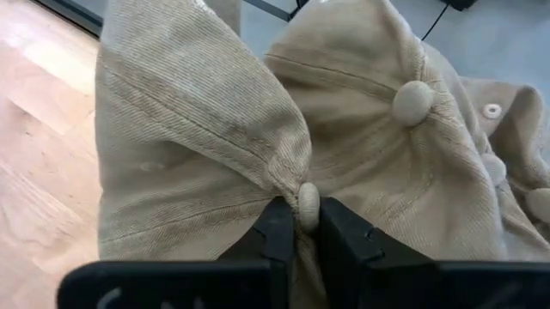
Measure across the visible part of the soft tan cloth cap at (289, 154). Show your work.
True span: about 19.9 cm
Endpoints: (99, 154), (540, 154)
Apparent span = 540 - 99 = 441 px
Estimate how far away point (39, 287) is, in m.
0.222
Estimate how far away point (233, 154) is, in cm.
9.4
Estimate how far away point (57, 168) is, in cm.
26.4
